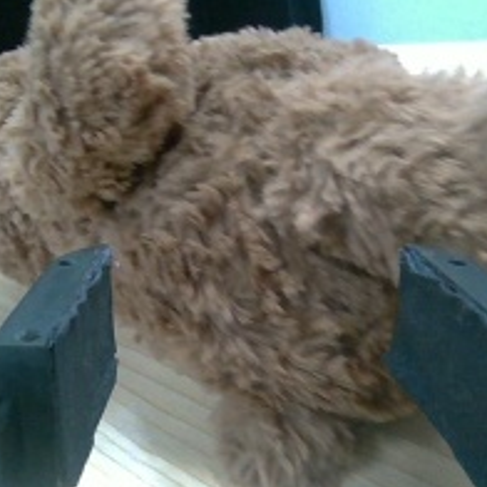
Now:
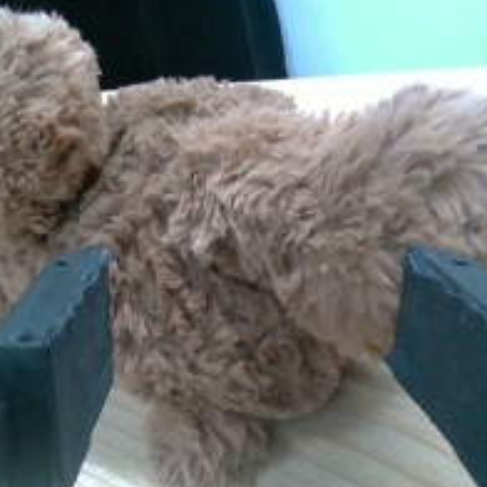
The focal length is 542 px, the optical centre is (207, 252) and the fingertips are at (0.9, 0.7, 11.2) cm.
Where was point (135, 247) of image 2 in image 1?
[221, 220]
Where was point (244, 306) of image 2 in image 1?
[347, 294]
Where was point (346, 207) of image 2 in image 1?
out of view
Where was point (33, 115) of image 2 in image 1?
[120, 59]
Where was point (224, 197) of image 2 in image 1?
[341, 166]
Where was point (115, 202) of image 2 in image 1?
[201, 167]
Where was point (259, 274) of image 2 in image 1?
[372, 258]
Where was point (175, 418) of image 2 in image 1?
[250, 413]
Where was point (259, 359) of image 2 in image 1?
[362, 354]
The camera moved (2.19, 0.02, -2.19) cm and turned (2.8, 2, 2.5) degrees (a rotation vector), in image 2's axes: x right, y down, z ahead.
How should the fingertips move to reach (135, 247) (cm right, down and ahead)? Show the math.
In image 1: (221, 220)
Lens distortion: small
With the camera's turn undone = (221, 220) rotated by (-2.8, -2, -2.5) degrees = (201, 246)
Disparity in x = 201 - 135 = 66 px
Pixels from centre = 201 - 207 = -6 px
Depth = (focal length * move right - pixels from centre * move ahead) / disparity = (542 * 2.19 - (-6) * (-2.19)) / 66 = (1186.98 - 13.14) / 66 = 1173.84 / 66 = 17.8 cm
Right of the camera = (x - centre x) * depth / focal length = (135 - 207) * 17.8 / 542 = -2.4 cm
Down from the camera = (y - centre y) * depth / focal length = (247 - 252) * 17.8 / 542 = -0.2 cm
Offset = (right, down, depth) - fingertips = (-2.4, -0.2, 17.8) - (0.9, 0.7, 11.2) = (-3.3, -0.9, 6.6) cm
If I closed now, would that point be between the fingertips? no
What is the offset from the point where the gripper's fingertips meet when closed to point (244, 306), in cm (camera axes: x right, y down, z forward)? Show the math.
In image 1: (347, 294)
Lens distortion: small
With the camera's turn undone = (347, 294) rotated by (-2.8, -2, -2.5) degrees = (330, 315)
Disparity in x = 330 - 244 = 86 px
Pixels from centre = 330 - 207 = 123 px
Depth = (focal length * move right - pixels from centre * move ahead) / disparity = (542 * 2.19 - 123 * (-2.19)) / 86 = (1186.98 - (-269.37)) / 86 = 1456.35 / 86 = 16.9 cm
Right of the camera = (x - centre x) * depth / focal length = (244 - 207) * 16.9 / 542 = 1.2 cm
Down from the camera = (y - centre y) * depth / focal length = (306 - 252) * 16.9 / 542 = 1.7 cm
Offset = (right, down, depth) - fingertips = (1.2, 1.7, 16.9) - (0.9, 0.7, 11.2) = (0.3, 1.0, 5.7) cm
If I closed now, would that point be between the fingertips? no
